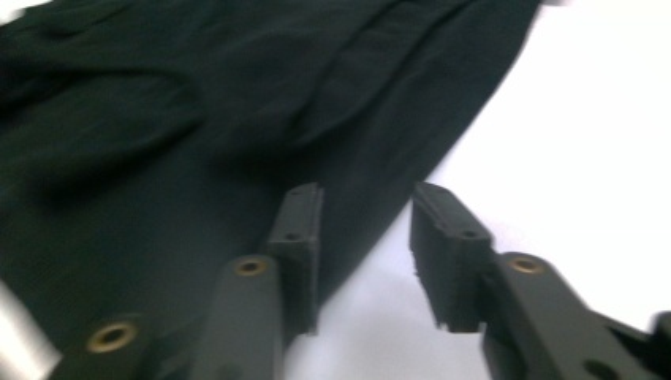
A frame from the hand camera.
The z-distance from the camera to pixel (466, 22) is 22.3 centimetres.
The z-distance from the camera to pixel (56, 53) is 22.6 centimetres.
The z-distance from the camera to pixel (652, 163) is 16.0 centimetres.
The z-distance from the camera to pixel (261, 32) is 22.7 centimetres.
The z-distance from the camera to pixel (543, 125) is 17.6 centimetres.
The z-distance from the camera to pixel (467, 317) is 7.5 centimetres.
